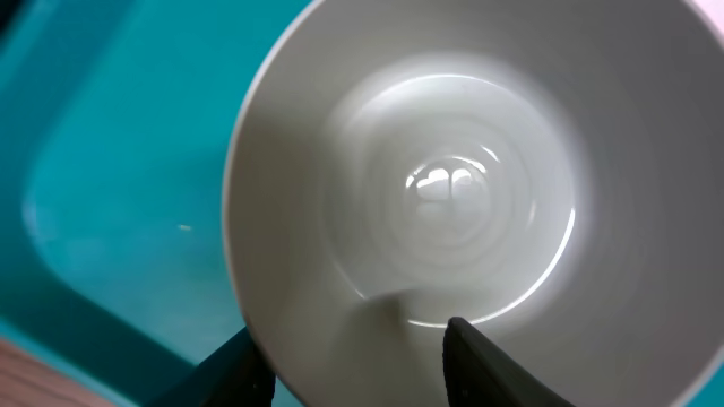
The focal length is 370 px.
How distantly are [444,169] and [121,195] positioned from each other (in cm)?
10.7

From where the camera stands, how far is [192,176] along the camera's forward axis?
12.4 centimetres

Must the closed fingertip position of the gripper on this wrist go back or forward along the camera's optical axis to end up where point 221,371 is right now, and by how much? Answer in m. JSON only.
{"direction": "back", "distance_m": 0.030}

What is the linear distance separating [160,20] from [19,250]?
89 millimetres

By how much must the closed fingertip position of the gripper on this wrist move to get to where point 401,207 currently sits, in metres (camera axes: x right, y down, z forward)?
(0.013, -0.033, 0.019)

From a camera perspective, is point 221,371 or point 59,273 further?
point 59,273

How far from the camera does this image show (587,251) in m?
0.109

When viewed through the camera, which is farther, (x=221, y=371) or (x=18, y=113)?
(x=18, y=113)

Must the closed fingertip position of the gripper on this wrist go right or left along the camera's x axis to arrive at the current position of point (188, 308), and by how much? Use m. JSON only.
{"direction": "left", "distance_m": 0.059}

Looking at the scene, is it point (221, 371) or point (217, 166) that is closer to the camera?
point (221, 371)

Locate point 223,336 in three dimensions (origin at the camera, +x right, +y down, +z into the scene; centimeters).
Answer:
(-4.7, 4.7, 12.7)

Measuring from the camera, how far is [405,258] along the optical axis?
0.115 meters

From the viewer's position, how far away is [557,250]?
0.114 meters

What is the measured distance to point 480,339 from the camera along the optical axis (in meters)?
0.078

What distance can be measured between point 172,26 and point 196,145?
0.131ft

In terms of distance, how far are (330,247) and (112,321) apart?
8.2 centimetres

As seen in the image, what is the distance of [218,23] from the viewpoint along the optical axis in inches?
4.78

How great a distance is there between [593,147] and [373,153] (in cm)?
6.4

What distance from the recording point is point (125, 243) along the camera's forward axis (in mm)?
125

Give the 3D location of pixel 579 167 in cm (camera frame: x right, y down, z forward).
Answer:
(6.6, -1.0, 10.9)

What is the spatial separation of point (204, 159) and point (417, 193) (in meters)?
0.072

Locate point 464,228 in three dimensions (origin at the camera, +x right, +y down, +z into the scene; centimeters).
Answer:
(3.3, 0.8, 11.5)

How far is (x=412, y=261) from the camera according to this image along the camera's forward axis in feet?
0.378

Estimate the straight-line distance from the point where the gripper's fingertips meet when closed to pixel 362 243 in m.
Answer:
0.029

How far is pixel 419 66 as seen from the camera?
107mm
